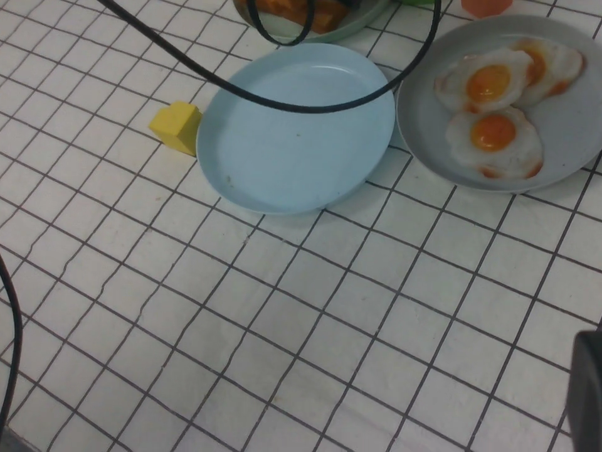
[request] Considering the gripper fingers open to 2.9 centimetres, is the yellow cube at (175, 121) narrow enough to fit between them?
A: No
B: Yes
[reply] A
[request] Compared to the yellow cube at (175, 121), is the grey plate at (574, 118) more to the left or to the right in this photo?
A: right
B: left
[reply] A
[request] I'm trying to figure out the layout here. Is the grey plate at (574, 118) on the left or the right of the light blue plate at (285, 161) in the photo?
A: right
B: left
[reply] A
